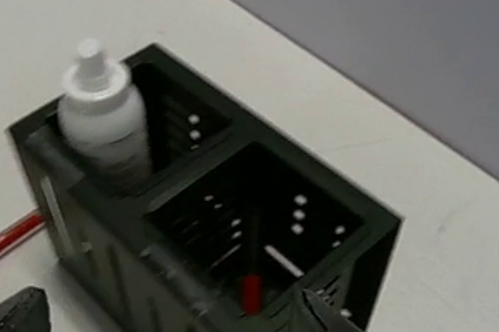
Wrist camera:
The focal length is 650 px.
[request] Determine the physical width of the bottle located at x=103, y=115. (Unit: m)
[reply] 0.046 m.
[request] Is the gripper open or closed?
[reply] It looks open, with dark fingertips set apart at the bottom edge of the photo.
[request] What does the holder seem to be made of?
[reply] It seems to be made of dark plastic.
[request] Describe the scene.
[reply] A dark holder with two compartments stands on a pale surface. A white bottle is in one compartment and something with a red part is in the other. Part of a red, rod-like object shows at the left edge, and dark gripper tips are at the bottom.
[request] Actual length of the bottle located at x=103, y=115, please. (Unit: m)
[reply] 0.067 m.
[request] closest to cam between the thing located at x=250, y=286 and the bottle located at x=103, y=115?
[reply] The bottle.
